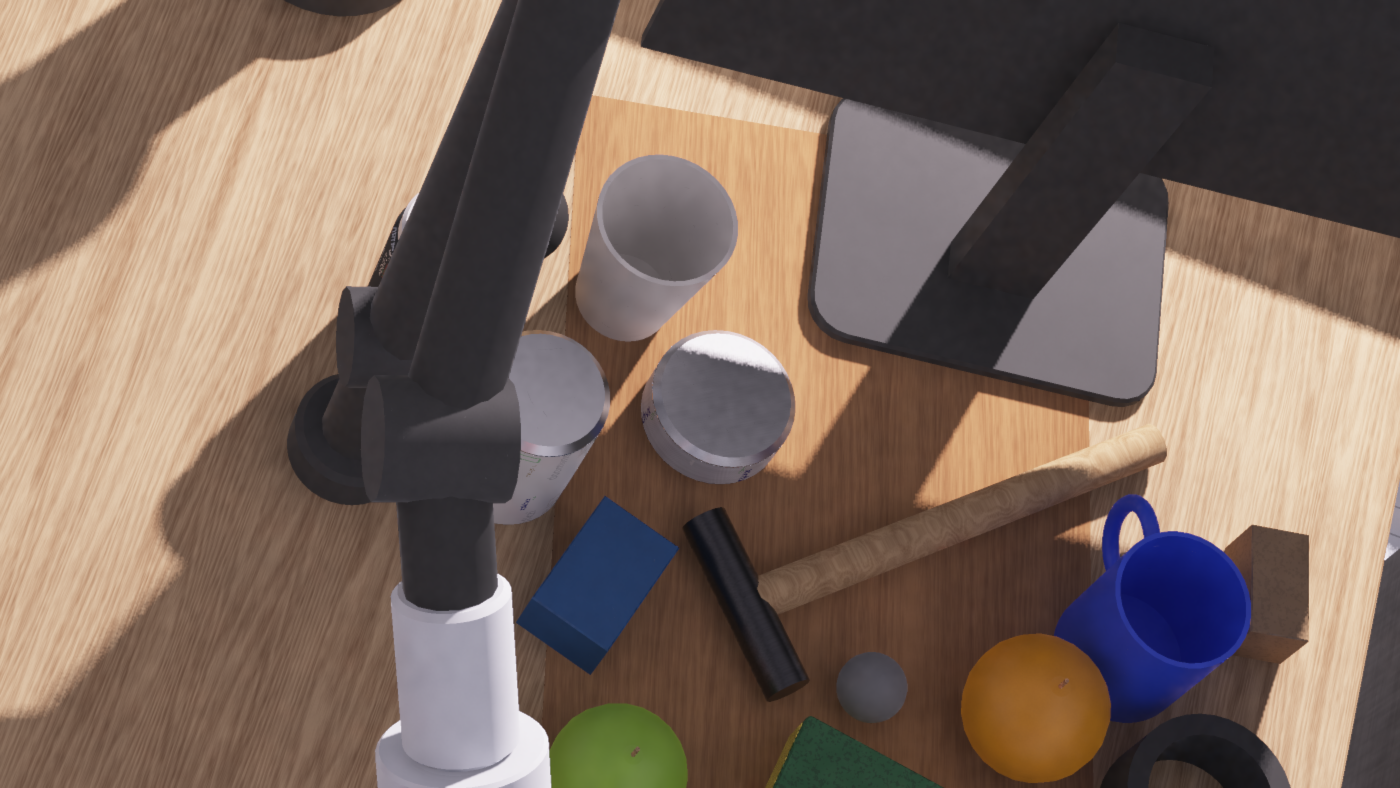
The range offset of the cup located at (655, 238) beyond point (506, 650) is 1.8 feet.
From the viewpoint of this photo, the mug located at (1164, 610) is 6.6 feet away.
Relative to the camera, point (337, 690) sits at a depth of 6.1 feet.
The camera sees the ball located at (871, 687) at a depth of 6.2 feet.
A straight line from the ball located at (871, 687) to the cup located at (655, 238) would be 1.0 feet long.
